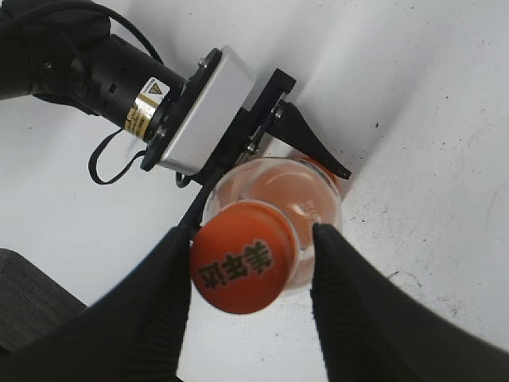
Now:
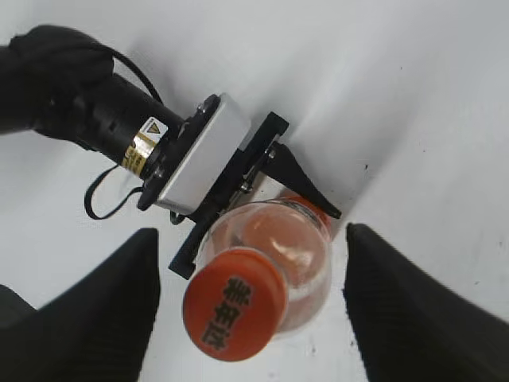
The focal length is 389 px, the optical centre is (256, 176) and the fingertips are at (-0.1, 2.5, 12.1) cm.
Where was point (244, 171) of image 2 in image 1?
[250, 132]
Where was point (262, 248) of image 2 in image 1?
[271, 202]
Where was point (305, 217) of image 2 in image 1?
[315, 174]
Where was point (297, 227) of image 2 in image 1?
[308, 183]
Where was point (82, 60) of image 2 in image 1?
[76, 21]
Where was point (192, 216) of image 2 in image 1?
[198, 176]
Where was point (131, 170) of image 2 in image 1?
[134, 133]
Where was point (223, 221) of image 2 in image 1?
[229, 177]
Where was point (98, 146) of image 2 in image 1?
[99, 109]
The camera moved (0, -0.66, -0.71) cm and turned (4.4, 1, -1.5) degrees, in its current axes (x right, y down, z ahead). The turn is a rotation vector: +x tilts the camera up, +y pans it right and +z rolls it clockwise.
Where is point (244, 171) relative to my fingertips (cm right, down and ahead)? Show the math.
In image 1: (250, 132)
Lens distortion: small
Corrected for the turn = (250, 132) rotated by (-4.4, -1, 1.5) degrees = (244, 162)
Parallax in y = 162 - 171 = -9 px, too small to triangulate
Estimated depth ≈ 28.8 cm
Right of the camera = (x - centre x) * depth / focal length = (244 - 256) * 28.8 / 389 = -0.9 cm
Down from the camera = (y - centre y) * depth / focal length = (171 - 176) * 28.8 / 389 = -0.4 cm
Offset = (right, down, depth) - fingertips = (-0.9, -0.4, 28.8) - (-0.1, 2.5, 12.1) = (-0.8, -2.9, 16.7) cm
Between the fingers? no
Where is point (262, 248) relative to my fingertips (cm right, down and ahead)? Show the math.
In image 1: (271, 202)
Lens distortion: small
Corrected for the turn = (271, 202) rotated by (-4.4, -1, 1.5) degrees = (263, 232)
Parallax in y = 232 - 248 = -16 px
Pixels from centre = 232 - 176 = 56 px
Depth = (focal length * move down - pixels from centre * move ahead) / parallax = (389 * (-0.66) - 56 * (-0.71)) / (-16) = (-256.74 - (-39.76)) / (-16) = -216.98 / (-16) = 13.6 cm
Right of the camera = (x - centre x) * depth / focal length = (262 - 256) * 13.6 / 389 = 0.2 cm
Down from the camera = (y - centre y) * depth / focal length = (248 - 176) * 13.6 / 389 = 2.5 cm
Offset = (right, down, depth) - fingertips = (0.2, 2.5, 13.6) - (-0.1, 2.5, 12.1) = (0.3, 0.0, 1.5) cm
Between the fingers? maybe
